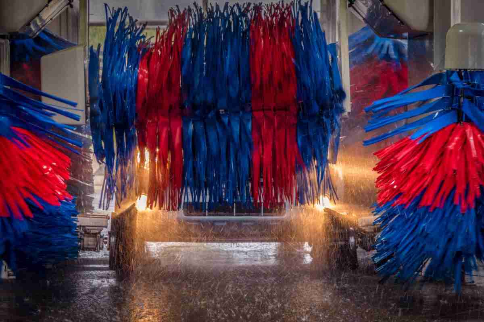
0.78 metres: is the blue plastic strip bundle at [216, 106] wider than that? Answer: no
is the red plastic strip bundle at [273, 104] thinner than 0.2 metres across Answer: no
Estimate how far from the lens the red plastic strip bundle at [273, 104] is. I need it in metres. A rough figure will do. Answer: Around 4.9 metres.
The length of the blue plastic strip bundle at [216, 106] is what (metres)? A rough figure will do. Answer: Somewhere around 1.3 metres.
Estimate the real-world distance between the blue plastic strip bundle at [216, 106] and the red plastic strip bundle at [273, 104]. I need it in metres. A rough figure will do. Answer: It comes to 0.4 metres.
